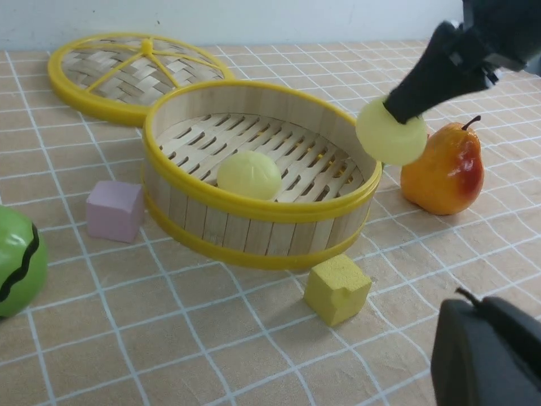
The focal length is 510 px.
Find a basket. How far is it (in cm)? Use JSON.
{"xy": [215, 119], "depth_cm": 54.6}
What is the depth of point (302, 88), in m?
0.747
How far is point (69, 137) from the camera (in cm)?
51.6
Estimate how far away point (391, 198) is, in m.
0.557
